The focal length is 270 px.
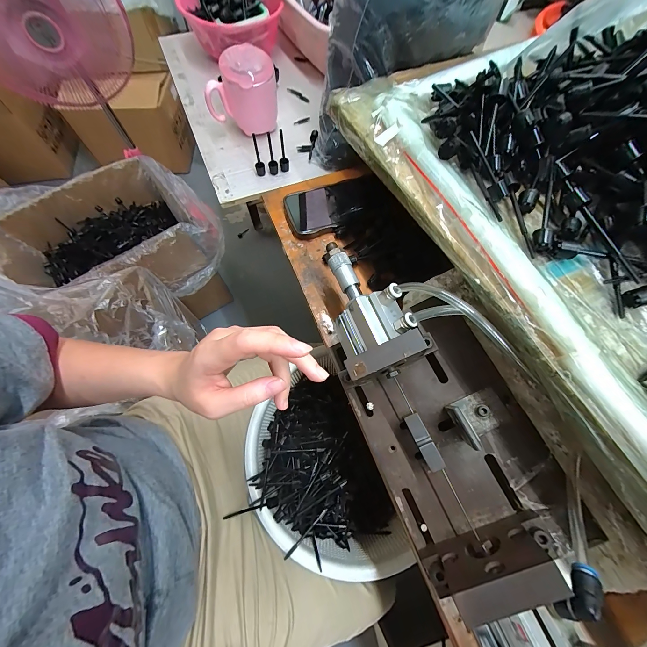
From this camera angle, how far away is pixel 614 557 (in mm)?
234

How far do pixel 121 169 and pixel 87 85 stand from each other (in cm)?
18.8

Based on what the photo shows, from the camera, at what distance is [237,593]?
35.3 cm

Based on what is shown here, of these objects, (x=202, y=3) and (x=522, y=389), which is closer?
(x=522, y=389)

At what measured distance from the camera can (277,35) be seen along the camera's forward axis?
539 millimetres

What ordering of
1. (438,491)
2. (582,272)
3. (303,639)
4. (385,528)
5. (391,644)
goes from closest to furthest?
(582,272) → (438,491) → (303,639) → (385,528) → (391,644)

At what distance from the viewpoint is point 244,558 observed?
37.8 centimetres

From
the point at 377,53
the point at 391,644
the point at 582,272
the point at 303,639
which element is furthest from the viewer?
the point at 391,644

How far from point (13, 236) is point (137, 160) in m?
0.412

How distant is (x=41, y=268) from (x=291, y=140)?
34.56 inches

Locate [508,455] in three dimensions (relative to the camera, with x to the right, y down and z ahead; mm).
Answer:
(171, 122, 254)

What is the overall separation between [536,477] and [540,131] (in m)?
0.306

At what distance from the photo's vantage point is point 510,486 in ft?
0.814

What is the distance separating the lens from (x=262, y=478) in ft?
1.472

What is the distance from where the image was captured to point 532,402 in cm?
27.3

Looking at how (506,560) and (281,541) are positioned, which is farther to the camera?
(281,541)

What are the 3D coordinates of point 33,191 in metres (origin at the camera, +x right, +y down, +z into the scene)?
(-0.816, -0.372, 0.772)

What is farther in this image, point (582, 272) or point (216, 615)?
point (216, 615)

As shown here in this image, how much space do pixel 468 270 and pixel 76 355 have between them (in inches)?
15.15

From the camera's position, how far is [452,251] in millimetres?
235

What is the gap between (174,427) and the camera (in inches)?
16.09

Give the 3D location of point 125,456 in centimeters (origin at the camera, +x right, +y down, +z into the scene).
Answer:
(-21.9, 14.7, 30.3)

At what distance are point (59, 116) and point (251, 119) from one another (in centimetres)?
148.4
